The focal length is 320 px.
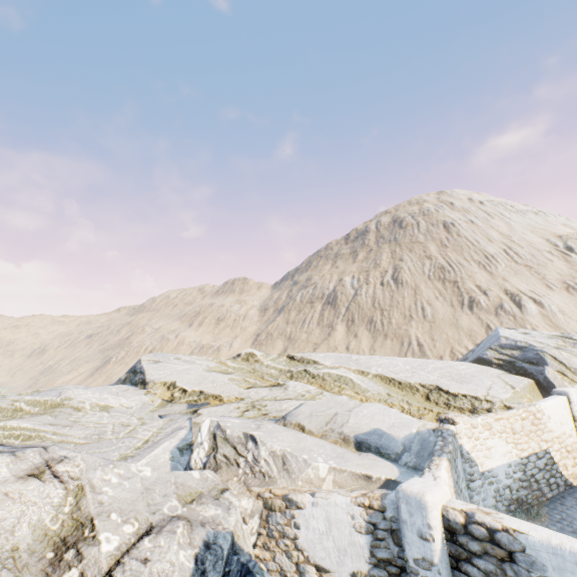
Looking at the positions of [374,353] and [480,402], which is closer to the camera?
[480,402]

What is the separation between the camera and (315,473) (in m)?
7.07

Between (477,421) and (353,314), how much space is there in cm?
4976

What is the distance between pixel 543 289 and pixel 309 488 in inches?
2295

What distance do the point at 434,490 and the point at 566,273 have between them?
6331 cm

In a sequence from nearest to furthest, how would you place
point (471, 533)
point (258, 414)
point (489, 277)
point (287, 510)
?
point (471, 533) → point (287, 510) → point (258, 414) → point (489, 277)

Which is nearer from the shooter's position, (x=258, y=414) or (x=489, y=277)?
(x=258, y=414)

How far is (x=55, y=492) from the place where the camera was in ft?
17.1

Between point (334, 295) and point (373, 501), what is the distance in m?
63.2

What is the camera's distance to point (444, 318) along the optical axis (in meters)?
50.0

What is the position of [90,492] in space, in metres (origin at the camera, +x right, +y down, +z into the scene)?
(-3.29, 3.40, 5.31)

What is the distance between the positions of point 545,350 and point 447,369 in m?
5.58

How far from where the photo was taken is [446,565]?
4971 millimetres

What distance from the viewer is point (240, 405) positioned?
42.7 feet

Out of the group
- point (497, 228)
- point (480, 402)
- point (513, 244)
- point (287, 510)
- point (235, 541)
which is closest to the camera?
point (235, 541)

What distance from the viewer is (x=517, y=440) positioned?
36.6ft

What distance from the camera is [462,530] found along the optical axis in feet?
16.1

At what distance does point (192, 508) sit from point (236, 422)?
237 centimetres

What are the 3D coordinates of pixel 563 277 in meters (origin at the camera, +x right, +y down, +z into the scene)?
(43.71, -1.59, 50.93)

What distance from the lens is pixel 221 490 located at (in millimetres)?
6582

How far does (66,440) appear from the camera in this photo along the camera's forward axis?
10191 millimetres

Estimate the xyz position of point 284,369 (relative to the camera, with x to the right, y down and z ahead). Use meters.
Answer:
(-0.18, 4.39, 17.34)
